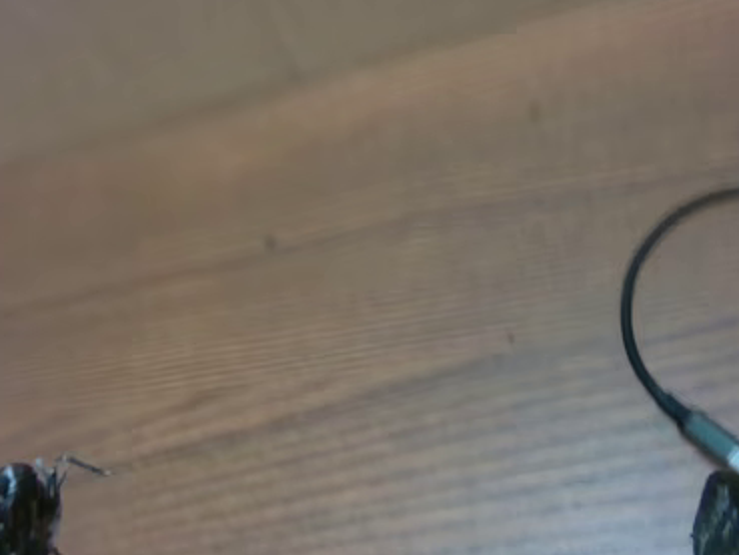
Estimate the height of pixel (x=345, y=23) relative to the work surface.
Relative to the work surface, the height of pixel (x=345, y=23) is 1.4 inches.
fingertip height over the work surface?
The tool tip's height over the work surface is 7.6 inches.
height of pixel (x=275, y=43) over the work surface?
Measured up from the work surface, pixel (x=275, y=43) is at 1.4 inches.
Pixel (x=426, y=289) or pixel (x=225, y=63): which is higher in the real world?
The one that's higher is pixel (x=225, y=63).
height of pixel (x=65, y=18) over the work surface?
Measured up from the work surface, pixel (x=65, y=18) is at 4.0 inches.
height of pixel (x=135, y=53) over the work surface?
Relative to the work surface, the height of pixel (x=135, y=53) is 2.4 inches.
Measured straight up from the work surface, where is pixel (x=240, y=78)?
Pixel (x=240, y=78) is 0.7 inches above the work surface.
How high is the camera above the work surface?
The camera is 11.2 inches above the work surface.
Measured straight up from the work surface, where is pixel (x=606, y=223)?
Pixel (x=606, y=223) is 0.0 inches above the work surface.
